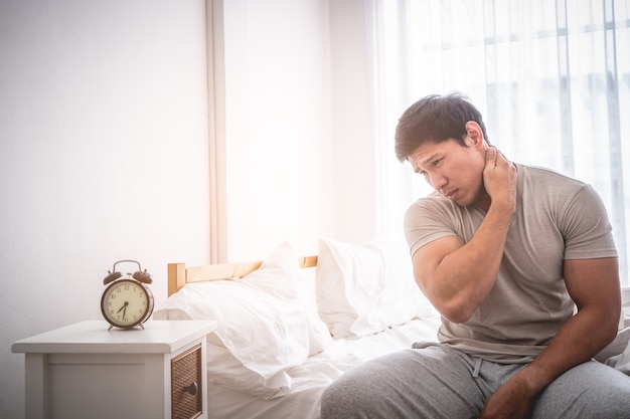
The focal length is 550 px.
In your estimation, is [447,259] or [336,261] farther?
[336,261]

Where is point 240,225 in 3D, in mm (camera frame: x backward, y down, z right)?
(-2420, 71, -332)

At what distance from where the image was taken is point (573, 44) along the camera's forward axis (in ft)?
10.8

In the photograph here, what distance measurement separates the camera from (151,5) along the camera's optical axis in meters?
1.99

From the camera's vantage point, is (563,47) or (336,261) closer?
(336,261)

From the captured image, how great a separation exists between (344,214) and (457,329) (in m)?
2.41

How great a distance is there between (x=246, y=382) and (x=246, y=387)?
15 mm

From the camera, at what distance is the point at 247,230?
249cm

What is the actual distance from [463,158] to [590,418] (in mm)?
654

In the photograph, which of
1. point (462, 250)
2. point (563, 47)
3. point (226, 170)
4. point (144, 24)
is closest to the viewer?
point (462, 250)

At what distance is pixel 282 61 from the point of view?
3.08 metres

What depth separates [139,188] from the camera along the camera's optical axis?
186 cm

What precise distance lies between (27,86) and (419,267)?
111 cm

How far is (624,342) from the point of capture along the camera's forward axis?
137 centimetres

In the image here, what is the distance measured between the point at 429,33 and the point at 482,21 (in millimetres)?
337

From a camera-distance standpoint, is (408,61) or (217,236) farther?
(408,61)

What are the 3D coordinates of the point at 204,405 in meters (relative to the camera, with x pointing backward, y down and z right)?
(-1.37, 0.49, -0.28)

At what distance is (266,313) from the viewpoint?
1585mm

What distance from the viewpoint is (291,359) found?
5.07ft

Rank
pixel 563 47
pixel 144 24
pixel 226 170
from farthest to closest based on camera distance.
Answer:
1. pixel 563 47
2. pixel 226 170
3. pixel 144 24

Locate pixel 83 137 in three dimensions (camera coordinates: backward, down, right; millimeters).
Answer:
(-1612, -214, -684)

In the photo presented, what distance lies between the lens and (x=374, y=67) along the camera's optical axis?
368 cm

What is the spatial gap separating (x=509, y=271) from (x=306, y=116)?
90.3 inches
